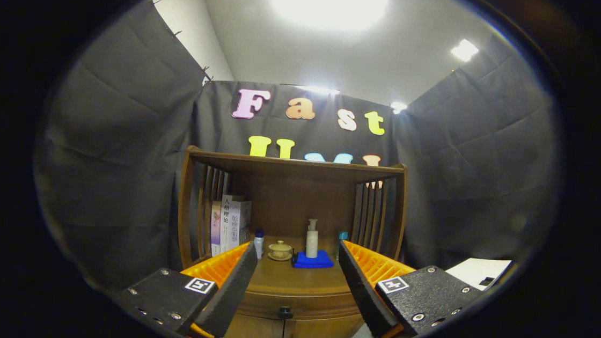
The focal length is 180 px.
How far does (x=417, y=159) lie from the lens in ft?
3.700

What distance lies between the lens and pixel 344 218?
701mm

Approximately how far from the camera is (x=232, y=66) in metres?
2.337

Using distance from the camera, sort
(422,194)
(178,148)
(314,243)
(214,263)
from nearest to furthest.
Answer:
1. (214,263)
2. (314,243)
3. (178,148)
4. (422,194)

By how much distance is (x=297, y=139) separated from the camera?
3.914 feet

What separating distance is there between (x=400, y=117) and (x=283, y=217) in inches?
57.98

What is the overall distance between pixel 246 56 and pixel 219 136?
2070 mm

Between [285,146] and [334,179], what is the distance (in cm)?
61.1

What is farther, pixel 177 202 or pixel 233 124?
pixel 233 124

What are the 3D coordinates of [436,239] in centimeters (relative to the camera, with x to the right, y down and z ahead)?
(86.3, 51.0, 76.6)

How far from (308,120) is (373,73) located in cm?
196.2

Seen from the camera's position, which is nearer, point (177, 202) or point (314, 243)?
point (314, 243)

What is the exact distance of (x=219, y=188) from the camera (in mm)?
553

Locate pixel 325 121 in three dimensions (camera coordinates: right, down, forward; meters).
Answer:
(0.192, -0.409, 1.269)

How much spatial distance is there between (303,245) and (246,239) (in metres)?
0.239

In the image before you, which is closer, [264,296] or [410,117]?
[264,296]

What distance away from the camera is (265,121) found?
3.934 feet

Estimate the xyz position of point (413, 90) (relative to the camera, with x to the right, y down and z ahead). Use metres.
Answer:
(1.994, -1.565, 2.301)

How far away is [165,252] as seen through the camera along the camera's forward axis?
66.8 centimetres

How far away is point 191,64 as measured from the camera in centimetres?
97.0

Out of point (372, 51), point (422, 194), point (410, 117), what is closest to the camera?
point (422, 194)

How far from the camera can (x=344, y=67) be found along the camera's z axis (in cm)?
220.3

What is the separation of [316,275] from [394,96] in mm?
3319
